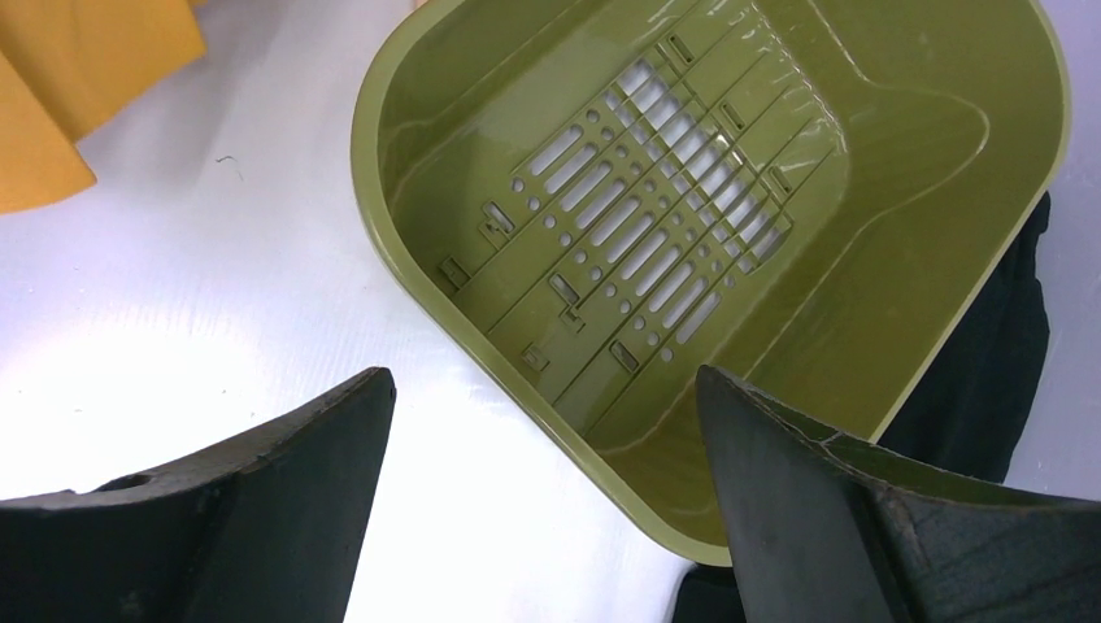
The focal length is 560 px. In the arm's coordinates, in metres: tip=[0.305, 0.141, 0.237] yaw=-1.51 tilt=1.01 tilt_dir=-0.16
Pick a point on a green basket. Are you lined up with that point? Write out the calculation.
Green basket: at (727, 221)
Going straight down, the gripper lands at: (489, 371)
Offset right in the picture ~ 0.217 m
Offset up in the picture ~ 0.108 m
Picture right, in the arm's axes = (cos(yaw), sin(yaw)) = (cos(-1.51), sin(-1.51)) = (0.061, -0.998)
Picture up, in the arm's axes = (-sin(yaw), cos(yaw)) = (0.998, 0.061)
Move = offset right * picture right + offset up * picture up = 0.217 * (0.061, -0.998) + 0.108 * (0.998, 0.061) = (0.121, -0.210) m
Goal = tip + move = (0.305, 0.141) + (0.121, -0.210) = (0.426, -0.069) m
Distance to move = sqrt(0.121**2 + (-0.210)**2) = 0.242 m
Lined up (within 0.02 m)? 0.242 >= 0.02, so no
